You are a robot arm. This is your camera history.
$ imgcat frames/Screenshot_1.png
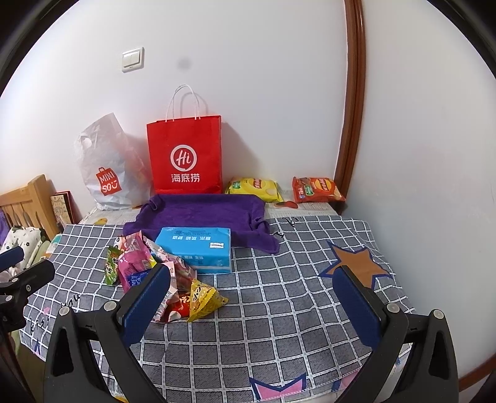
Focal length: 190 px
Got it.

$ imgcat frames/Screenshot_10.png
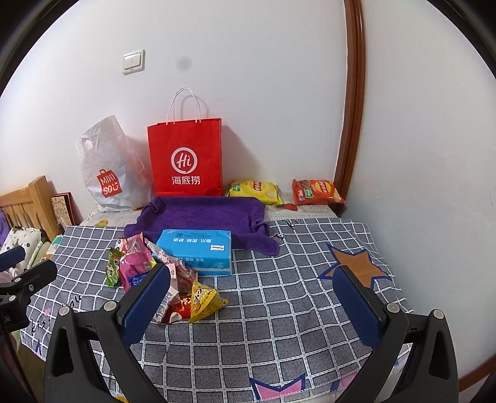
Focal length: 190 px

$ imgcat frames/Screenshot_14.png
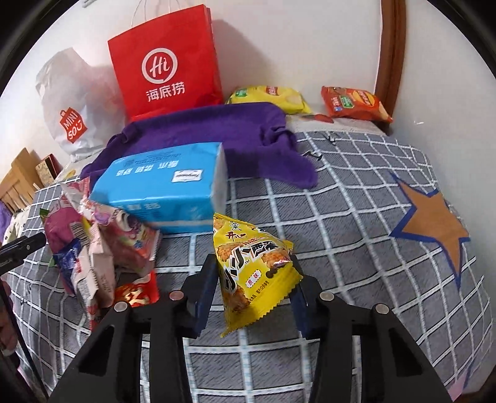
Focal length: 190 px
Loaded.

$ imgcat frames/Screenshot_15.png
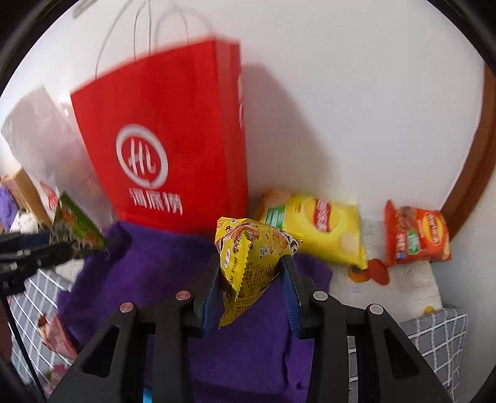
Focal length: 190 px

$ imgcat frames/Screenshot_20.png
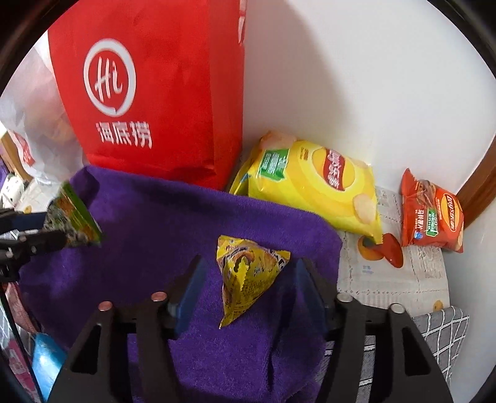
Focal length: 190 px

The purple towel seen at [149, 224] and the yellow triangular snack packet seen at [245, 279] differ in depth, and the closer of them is the yellow triangular snack packet.
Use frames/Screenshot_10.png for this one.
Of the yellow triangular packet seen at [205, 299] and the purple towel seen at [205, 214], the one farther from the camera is the purple towel.
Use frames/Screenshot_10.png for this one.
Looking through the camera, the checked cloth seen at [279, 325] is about 26.6 cm away.
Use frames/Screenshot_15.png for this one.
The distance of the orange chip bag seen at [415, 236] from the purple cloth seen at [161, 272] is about 42.3 cm.
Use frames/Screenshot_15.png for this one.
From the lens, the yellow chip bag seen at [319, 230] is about 26.2 cm away.
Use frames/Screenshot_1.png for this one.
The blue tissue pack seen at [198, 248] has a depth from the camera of 34.0 cm.
